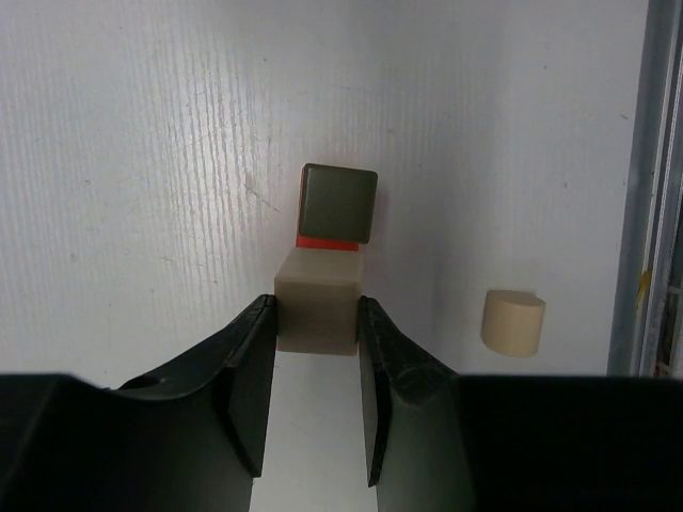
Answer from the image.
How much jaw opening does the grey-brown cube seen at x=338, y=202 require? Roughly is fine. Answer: 29 mm.
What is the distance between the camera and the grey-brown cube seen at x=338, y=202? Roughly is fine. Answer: 165 mm.
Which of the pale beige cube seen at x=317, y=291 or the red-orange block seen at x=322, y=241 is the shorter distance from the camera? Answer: The pale beige cube.
